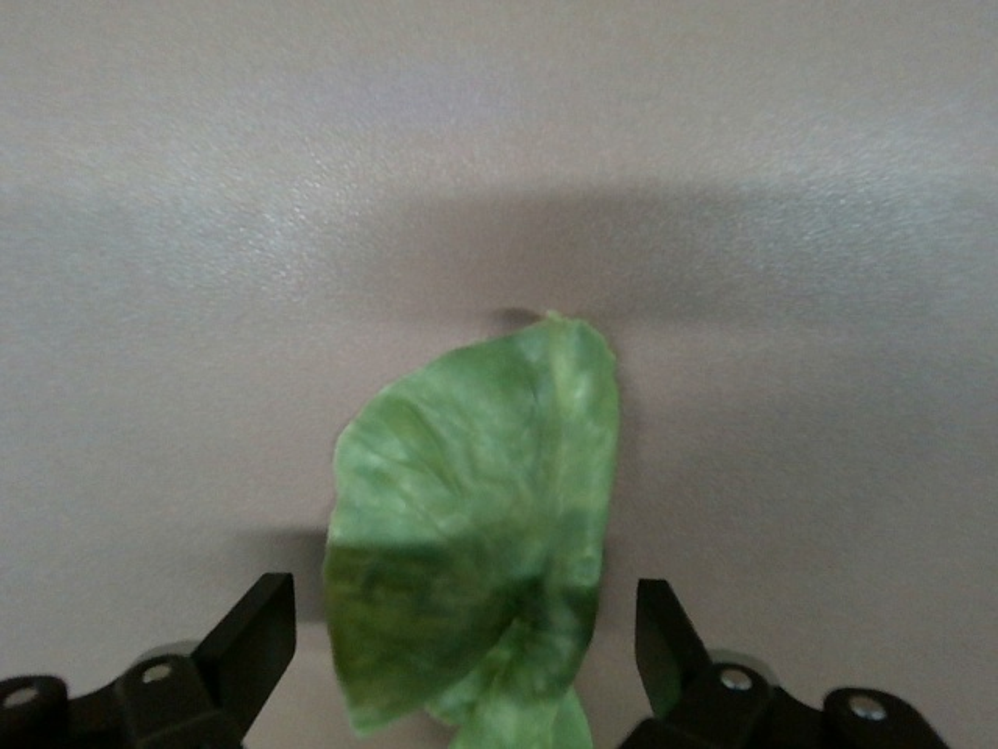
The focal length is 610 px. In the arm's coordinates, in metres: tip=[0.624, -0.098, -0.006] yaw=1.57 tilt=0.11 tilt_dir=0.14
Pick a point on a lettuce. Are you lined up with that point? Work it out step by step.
Lettuce: at (467, 531)
Where the gripper would land: (465, 609)
Error right in the picture ≈ 0.002 m
Error up in the picture ≈ 0.033 m
Picture right, in the arm's axes = (cos(yaw), sin(yaw)) = (cos(1.57), sin(1.57)) = (0.001, 1.000)
Picture up, in the arm's axes = (-sin(yaw), cos(yaw)) = (-1.000, 0.001)
Move = error right × picture right + error up × picture up = 0.002 × (0.001, 1.000) + 0.033 × (-1.000, 0.001) = (-0.033, 0.002) m
Goal = tip + move = (0.624, -0.098) + (-0.033, 0.002) = (0.591, -0.096) m
Length of the move = √((-0.033)² + 0.002²) = 0.033 m
Lined up (within 0.02 m)? 0.033 ≥ 0.02, so no
